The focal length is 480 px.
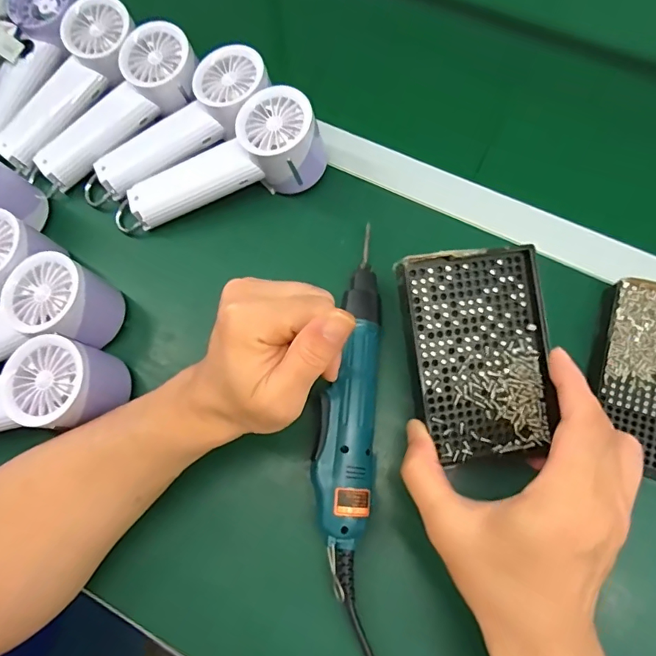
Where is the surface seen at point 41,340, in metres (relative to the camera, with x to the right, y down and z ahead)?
(-0.201, 0.009, 0.334)

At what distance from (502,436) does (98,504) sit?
0.257 m

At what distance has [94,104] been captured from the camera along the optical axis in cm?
44.2

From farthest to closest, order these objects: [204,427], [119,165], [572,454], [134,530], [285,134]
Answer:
[119,165], [285,134], [134,530], [204,427], [572,454]

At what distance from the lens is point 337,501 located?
0.317 meters

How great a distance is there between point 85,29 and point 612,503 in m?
0.543

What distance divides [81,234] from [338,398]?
31.9cm

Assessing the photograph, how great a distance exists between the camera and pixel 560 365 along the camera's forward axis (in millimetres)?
276

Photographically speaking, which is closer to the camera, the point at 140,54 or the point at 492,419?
the point at 492,419

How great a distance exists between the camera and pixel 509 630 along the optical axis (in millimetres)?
244

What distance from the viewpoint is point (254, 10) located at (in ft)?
3.111

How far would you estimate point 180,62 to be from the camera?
41.0cm

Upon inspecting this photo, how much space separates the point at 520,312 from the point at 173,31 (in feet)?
1.203

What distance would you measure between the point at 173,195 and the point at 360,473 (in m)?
0.277

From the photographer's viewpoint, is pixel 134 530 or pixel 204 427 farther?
pixel 134 530

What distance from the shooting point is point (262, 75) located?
1.305ft

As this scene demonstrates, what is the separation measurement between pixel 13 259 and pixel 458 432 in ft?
1.130

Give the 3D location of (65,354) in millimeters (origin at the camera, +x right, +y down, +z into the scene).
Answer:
(-182, 18, 331)

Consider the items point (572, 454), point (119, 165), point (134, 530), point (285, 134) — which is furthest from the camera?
point (119, 165)

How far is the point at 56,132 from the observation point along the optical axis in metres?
0.441

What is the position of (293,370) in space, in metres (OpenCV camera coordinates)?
(-0.018, 0.022, 0.243)

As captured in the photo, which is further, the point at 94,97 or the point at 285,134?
the point at 94,97

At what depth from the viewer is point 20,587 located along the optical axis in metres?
0.284
